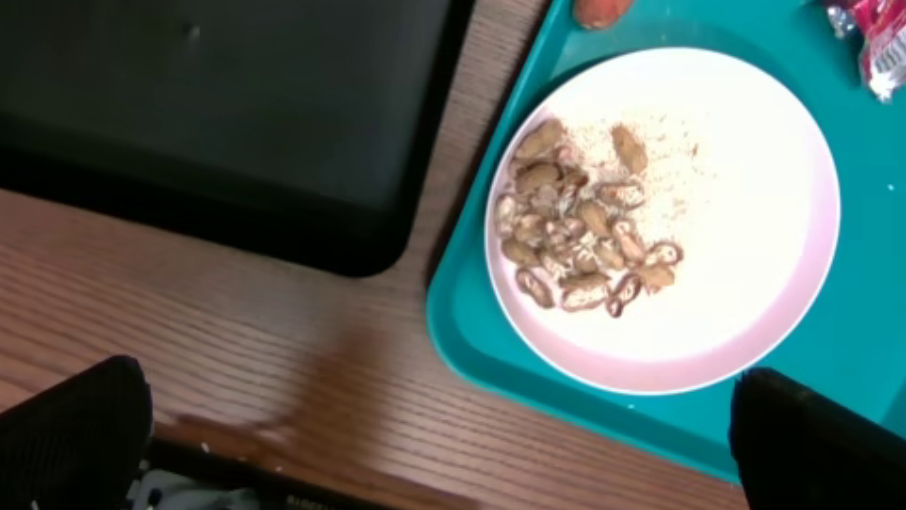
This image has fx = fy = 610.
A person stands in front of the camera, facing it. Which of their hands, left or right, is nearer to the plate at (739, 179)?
left
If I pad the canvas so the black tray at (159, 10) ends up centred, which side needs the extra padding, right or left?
left
